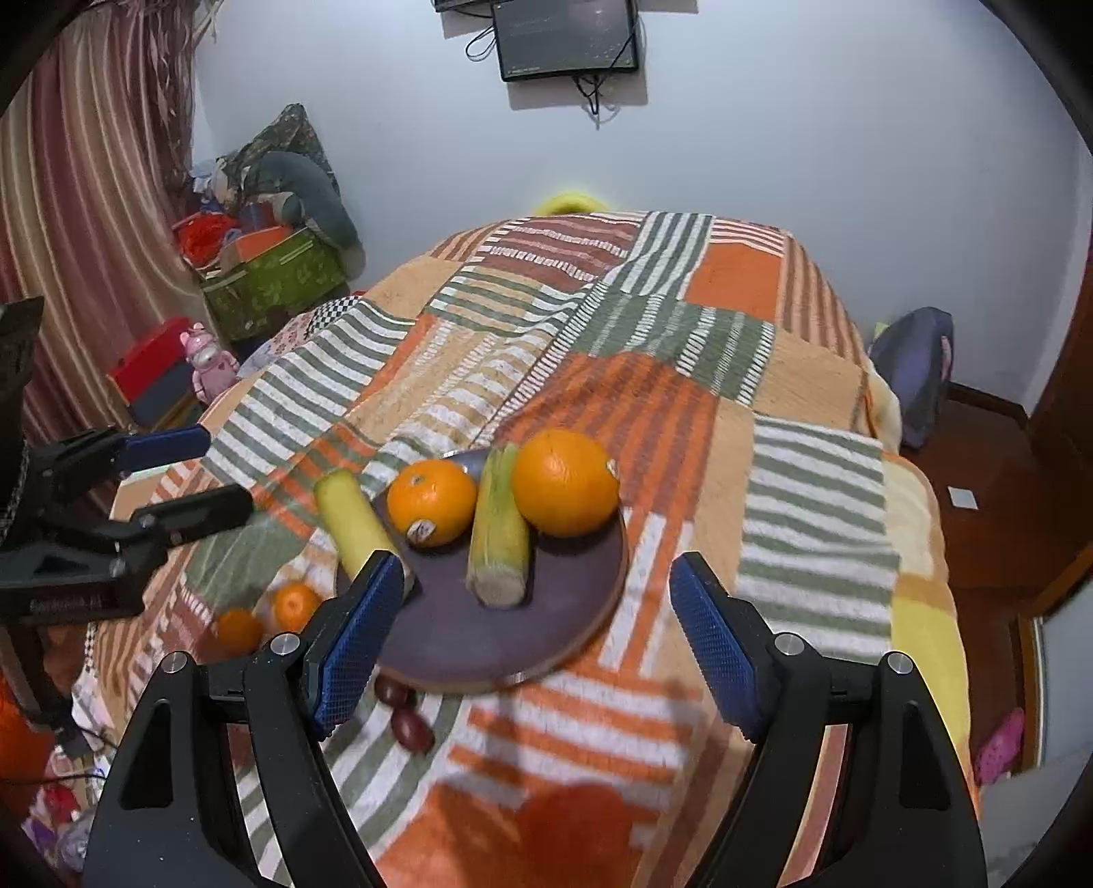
From the larger orange located at (563,476) to the dark purple plate located at (445,643) it is 12.0 centimeters.
The larger orange located at (563,476) is roughly 6.3 centimeters across.
The width of the big orange located at (430,497) is 5.9 centimeters.
Given the dark purple plate and the big orange located at (430,497), the farther one from the lens is the big orange.
Relative to the camera, the larger orange located at (563,476) sits at a depth of 23.6 centimeters.
